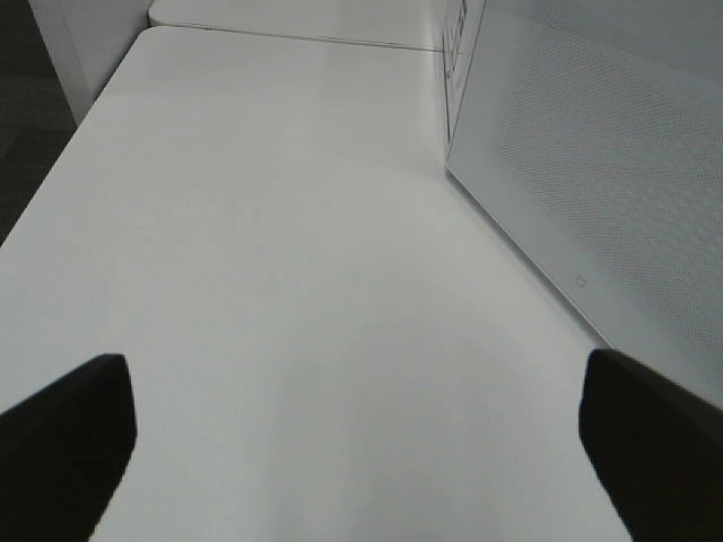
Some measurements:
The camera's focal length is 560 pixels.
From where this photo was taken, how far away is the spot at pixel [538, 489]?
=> About 32.6 cm.
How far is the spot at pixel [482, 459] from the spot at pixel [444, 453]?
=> It comes to 2.3 cm.
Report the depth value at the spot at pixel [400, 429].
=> Somewhere near 34.4 cm.
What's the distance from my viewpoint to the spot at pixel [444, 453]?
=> About 33.6 cm from the camera.
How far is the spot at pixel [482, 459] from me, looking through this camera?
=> Maybe 33.5 cm.
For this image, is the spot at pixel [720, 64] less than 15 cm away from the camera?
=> no
